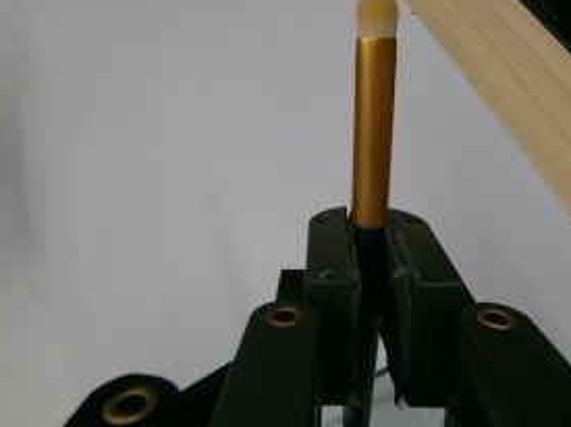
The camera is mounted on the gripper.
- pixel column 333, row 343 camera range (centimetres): 7.4
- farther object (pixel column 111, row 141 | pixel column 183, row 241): pixel column 111, row 141
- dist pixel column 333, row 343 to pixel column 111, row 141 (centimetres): 28.9
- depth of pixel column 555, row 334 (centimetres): 22.6
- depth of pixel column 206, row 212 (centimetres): 28.6
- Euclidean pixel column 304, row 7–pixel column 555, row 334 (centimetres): 29.5
